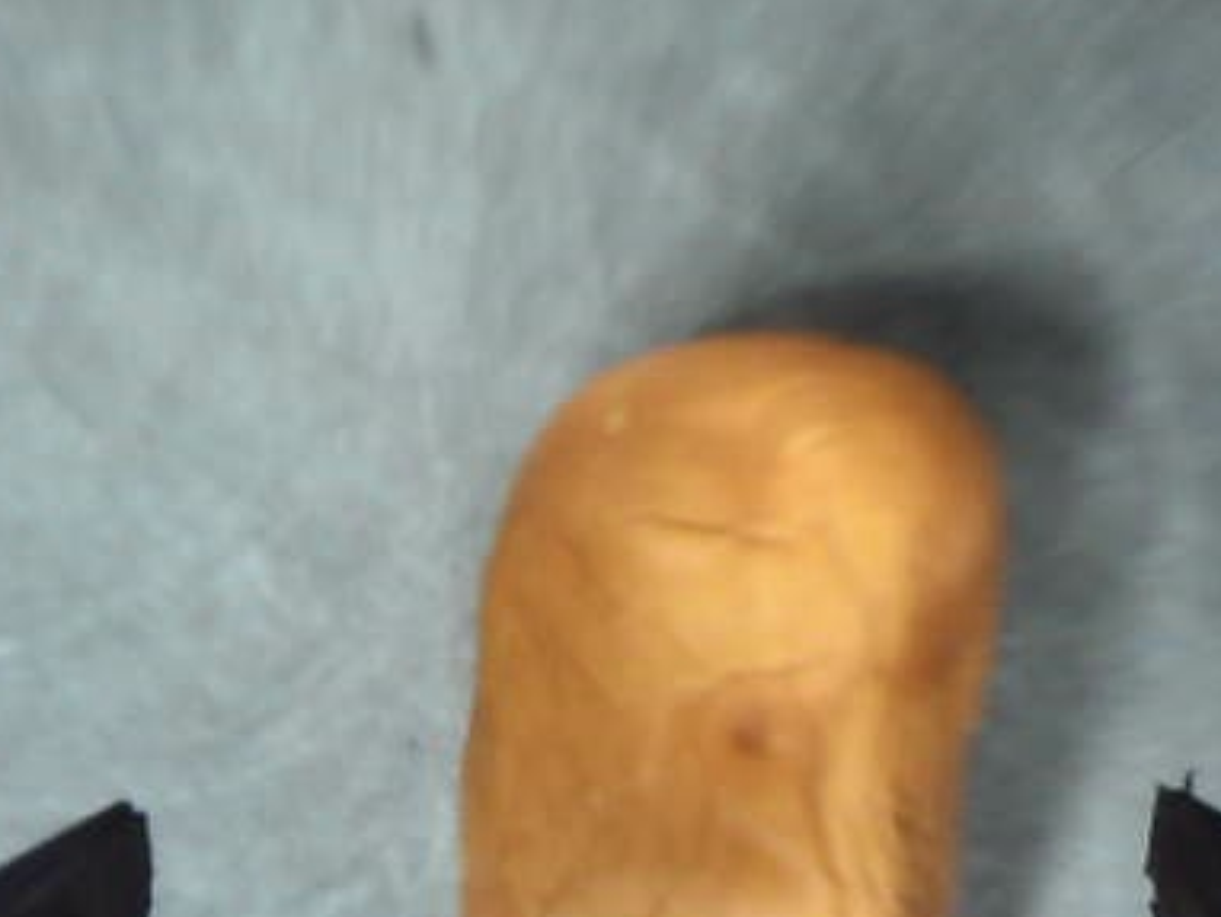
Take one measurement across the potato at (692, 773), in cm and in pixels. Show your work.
Real span ~ 4.6 cm
Edge pixels: (467, 745), (958, 808)
Apparent span = sqrt((958 - 467)**2 + (808 - 745)**2) = 495 px
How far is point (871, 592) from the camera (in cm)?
11.9
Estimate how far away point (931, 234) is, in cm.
15.7
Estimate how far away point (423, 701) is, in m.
0.18
